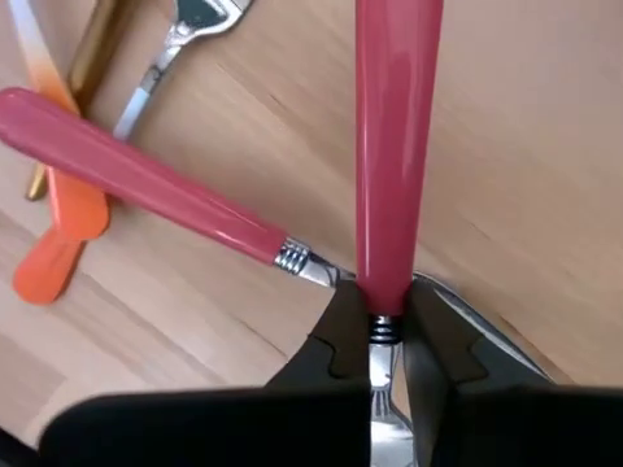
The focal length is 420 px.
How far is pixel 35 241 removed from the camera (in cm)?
17.4

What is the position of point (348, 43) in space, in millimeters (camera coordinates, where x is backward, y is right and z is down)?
(-129, 12, -59)

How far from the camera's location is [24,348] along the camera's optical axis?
0.632ft

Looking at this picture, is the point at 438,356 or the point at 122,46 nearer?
the point at 438,356

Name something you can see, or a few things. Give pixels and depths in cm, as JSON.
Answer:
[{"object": "red-handled fork", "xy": [397, 143], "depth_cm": 8.4}]

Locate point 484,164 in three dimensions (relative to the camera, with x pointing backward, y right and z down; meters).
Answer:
(-0.131, 0.056, -0.022)

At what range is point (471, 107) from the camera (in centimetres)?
12.7

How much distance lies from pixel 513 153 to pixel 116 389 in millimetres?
186

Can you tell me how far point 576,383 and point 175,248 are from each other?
0.157 meters

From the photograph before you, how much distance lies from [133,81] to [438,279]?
0.123 meters

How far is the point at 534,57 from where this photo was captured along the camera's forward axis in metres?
0.119

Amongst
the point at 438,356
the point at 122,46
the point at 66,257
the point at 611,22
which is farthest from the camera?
the point at 66,257

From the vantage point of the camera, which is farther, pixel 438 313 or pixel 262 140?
pixel 262 140

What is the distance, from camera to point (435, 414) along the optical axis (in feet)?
0.232

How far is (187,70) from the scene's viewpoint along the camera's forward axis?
0.461ft

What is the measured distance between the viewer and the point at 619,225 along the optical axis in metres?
0.128

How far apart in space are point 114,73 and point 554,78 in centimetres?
13.9

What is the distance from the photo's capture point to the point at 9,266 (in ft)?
0.591
